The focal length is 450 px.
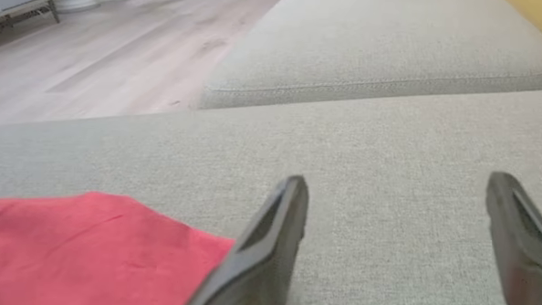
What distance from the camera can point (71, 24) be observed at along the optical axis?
9.597 ft

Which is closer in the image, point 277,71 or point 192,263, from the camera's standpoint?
point 192,263

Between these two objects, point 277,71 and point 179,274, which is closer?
point 179,274

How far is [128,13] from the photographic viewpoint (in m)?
3.049

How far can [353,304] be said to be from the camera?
0.219 metres

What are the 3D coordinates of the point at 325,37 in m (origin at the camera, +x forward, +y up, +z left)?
(0.703, 0.178, -0.083)

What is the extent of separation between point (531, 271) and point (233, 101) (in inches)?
23.32

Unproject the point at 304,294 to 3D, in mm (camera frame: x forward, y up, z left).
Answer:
(233, -72, -17)

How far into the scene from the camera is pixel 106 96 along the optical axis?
172.3cm

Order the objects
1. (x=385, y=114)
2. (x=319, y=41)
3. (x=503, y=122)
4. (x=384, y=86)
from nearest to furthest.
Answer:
(x=503, y=122) → (x=385, y=114) → (x=384, y=86) → (x=319, y=41)

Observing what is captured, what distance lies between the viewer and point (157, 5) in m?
3.174

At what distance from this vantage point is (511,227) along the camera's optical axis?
8.4 centimetres

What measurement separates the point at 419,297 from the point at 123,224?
0.476ft

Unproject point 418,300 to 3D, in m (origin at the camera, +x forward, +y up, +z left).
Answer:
(0.212, -0.073, -0.071)

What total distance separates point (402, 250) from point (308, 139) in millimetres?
153

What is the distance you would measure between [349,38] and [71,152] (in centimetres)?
41.5

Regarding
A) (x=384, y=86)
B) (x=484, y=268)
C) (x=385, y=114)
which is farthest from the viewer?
(x=384, y=86)

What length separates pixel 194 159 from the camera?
0.378 m

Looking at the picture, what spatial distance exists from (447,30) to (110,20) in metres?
2.582

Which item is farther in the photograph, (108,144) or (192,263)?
(108,144)

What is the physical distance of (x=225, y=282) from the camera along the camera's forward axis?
0.082m

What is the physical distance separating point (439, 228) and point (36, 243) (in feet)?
0.657

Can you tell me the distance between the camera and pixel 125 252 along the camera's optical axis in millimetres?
224
